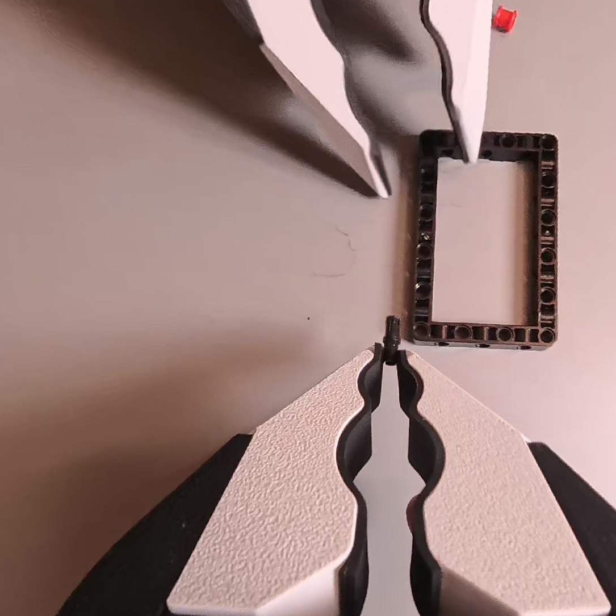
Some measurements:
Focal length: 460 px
- pixel (503, 50) distance to camera: 21.0cm.
- closer: pixel (405, 135) or pixel (246, 498): Pixel (246, 498).
- real distance pixel (323, 197) to pixel (92, 181): 9.8cm.
- pixel (253, 244) depth (from camera): 20.5cm.
- pixel (92, 181) depth: 22.7cm.
